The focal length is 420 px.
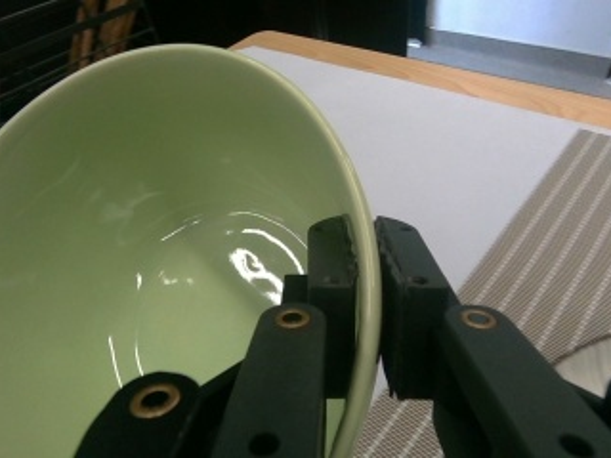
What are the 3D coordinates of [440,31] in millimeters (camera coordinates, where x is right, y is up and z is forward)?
(596, 873, 1796)

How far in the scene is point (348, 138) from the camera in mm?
372

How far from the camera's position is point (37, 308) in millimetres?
112

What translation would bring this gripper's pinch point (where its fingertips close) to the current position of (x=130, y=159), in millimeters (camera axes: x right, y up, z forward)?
(-63, 28, 6)

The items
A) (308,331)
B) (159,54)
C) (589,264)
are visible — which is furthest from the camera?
(589,264)

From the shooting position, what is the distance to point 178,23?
4.069ft

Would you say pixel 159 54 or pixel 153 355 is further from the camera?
pixel 153 355

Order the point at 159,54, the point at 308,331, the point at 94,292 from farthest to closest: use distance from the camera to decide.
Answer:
the point at 94,292 > the point at 159,54 > the point at 308,331

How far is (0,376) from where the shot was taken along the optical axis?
0.101 metres

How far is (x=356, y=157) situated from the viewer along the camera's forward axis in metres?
0.351

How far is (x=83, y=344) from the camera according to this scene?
0.392ft

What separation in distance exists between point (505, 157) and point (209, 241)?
10.42 inches

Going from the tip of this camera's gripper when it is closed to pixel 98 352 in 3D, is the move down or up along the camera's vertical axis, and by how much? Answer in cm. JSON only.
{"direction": "down", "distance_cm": 2.8}

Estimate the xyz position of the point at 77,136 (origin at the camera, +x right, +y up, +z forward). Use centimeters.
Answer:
(-5.8, 2.4, 10.8)

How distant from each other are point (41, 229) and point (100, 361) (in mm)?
41

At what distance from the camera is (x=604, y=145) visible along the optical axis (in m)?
0.305

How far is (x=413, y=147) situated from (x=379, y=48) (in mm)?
1270

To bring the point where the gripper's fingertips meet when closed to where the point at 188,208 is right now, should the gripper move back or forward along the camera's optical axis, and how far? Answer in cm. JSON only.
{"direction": "forward", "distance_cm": 2.6}

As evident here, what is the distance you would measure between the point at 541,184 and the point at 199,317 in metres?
0.262

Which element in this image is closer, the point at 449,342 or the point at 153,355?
the point at 449,342

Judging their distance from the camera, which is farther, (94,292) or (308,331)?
(94,292)

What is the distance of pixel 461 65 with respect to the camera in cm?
167.3

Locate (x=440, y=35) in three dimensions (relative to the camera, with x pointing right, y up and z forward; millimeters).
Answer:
(600, 862, 1809)

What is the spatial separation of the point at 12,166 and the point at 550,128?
1.187 ft

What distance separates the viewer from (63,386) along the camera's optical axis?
0.110 m

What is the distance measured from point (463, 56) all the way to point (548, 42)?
0.335 meters

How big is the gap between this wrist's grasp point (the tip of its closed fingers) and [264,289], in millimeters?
38
